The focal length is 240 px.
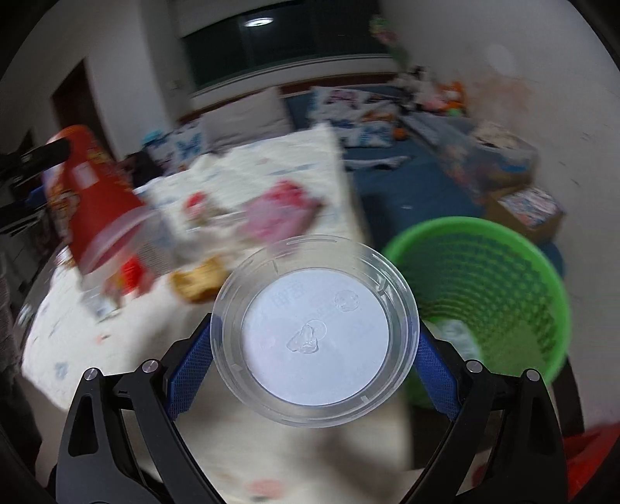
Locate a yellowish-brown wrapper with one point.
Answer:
(198, 281)

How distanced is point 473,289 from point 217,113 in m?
1.777

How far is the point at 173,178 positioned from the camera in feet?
1.962

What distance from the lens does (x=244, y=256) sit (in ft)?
0.921

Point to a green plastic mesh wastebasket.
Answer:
(484, 295)

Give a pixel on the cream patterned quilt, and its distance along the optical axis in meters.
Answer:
(271,163), 0.493 meters

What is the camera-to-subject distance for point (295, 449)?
12.3cm

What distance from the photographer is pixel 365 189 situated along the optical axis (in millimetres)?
936

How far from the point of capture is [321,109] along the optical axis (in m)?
1.370

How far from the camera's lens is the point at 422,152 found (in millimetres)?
1146

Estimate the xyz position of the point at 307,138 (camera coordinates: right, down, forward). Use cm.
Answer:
(-1.2, -27.7, 55.0)

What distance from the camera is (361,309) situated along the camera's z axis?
100 mm

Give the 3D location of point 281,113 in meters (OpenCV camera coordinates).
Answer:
(-0.207, -0.911, 1.404)

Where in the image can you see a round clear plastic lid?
(315,330)

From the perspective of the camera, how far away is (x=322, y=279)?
0.108 metres

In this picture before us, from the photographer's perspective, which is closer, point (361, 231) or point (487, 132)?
point (361, 231)

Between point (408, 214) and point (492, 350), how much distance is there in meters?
0.545

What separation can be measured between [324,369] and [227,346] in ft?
0.145

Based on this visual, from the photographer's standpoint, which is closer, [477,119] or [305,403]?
[305,403]

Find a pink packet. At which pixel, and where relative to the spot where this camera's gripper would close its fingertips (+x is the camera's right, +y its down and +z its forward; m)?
[279,211], offset (-0.039, -0.081, 0.145)

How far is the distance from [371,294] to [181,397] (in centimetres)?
8.9

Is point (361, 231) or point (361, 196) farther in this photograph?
point (361, 196)
